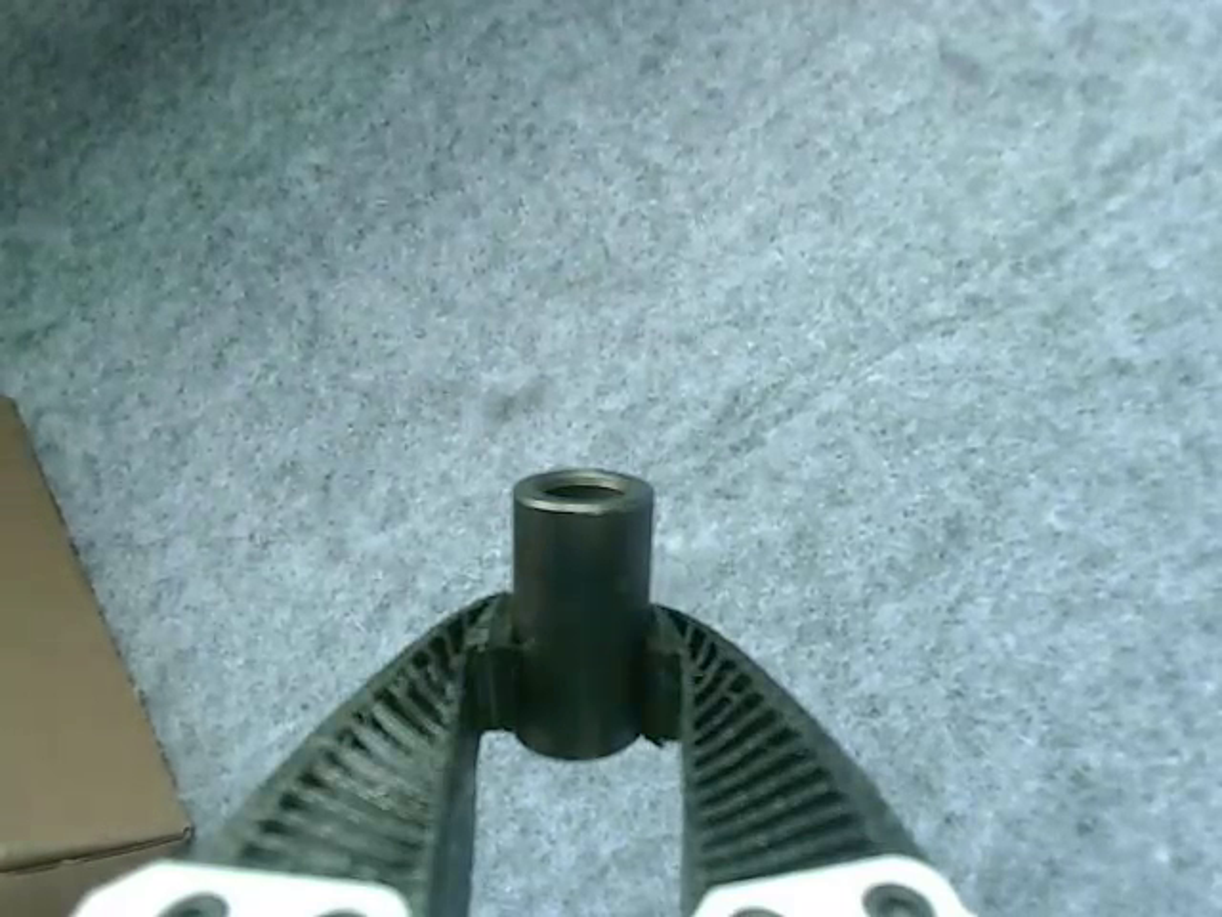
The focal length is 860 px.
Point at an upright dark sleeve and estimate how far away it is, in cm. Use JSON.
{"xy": [583, 595], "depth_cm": 10.4}
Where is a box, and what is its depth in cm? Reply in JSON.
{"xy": [60, 725], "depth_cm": 19.2}
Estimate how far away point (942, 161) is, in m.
0.188
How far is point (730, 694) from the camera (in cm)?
10.3
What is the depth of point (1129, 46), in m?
0.182
